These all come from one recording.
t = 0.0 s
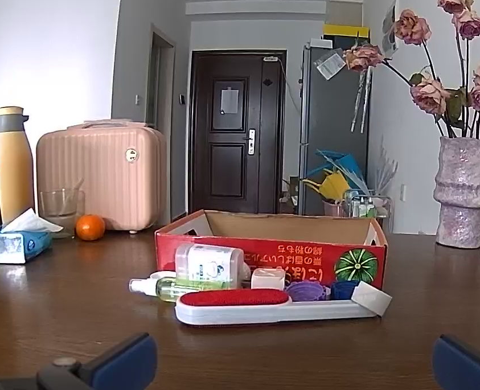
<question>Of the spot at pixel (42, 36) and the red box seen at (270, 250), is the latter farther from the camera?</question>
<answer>Nope</answer>
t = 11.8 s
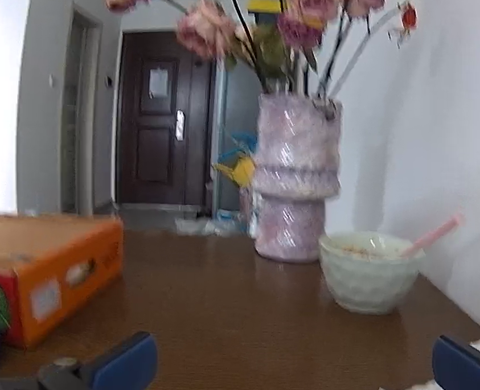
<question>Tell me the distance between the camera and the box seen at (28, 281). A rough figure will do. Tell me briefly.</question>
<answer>Somewhere near 32 cm.</answer>
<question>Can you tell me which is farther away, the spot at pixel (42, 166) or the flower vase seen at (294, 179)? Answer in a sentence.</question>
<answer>That's the spot at pixel (42, 166).</answer>
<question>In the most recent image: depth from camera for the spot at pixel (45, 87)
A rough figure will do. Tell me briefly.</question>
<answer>About 315 cm from the camera.</answer>
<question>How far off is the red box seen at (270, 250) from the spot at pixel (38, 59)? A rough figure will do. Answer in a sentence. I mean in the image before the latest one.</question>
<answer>It comes to 330 cm.</answer>
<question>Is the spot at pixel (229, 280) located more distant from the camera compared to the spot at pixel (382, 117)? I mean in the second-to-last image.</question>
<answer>Nope</answer>
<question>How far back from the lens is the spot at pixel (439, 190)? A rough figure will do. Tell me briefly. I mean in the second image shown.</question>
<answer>Somewhere near 55 cm.</answer>
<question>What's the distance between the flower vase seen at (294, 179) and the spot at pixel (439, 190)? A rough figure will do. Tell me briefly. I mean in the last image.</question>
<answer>20 cm or so.</answer>
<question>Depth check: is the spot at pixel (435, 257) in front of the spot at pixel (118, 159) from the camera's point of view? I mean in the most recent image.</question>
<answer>Yep</answer>
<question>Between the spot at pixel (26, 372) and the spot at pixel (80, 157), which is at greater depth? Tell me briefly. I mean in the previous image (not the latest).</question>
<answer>The spot at pixel (80, 157), by depth.</answer>
